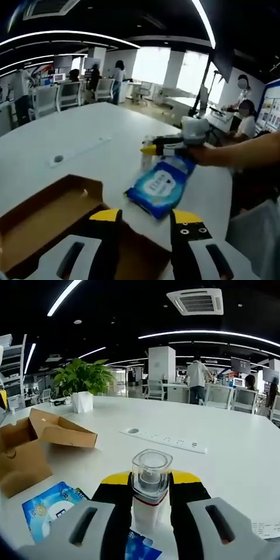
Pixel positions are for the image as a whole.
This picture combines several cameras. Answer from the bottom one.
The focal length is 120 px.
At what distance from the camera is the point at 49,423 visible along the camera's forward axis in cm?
41.5

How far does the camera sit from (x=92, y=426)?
495 mm

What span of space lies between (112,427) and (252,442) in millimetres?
527

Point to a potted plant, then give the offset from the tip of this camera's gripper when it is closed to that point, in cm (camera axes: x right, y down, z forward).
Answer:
(83,379), offset (-35.3, -28.2, 50.0)

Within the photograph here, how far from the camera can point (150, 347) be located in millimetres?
5059

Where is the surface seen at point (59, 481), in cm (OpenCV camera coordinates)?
(-17.4, 12.9, 19.5)

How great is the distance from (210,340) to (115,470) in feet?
17.351

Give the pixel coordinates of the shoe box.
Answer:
[18,452]

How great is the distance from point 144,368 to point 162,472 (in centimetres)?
574.7

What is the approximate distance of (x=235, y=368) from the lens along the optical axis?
6.506 feet

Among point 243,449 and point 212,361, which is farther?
point 212,361

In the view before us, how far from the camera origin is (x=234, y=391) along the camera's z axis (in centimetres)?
159.0

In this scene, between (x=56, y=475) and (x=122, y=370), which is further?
(x=122, y=370)

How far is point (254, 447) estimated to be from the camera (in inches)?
10.14

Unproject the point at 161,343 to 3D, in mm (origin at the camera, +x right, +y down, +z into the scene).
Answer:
(879, -3383, 4655)

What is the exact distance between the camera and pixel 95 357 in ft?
18.547

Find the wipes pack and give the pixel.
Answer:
(49, 508)

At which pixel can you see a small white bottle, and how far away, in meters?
(151,490), 0.087 meters

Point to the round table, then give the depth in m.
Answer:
[243,461], 0.217 m

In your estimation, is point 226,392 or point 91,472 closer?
point 91,472

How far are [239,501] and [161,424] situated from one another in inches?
15.77

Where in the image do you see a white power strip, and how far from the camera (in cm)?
(164, 440), 36.4 cm

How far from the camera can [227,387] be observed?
1490 mm
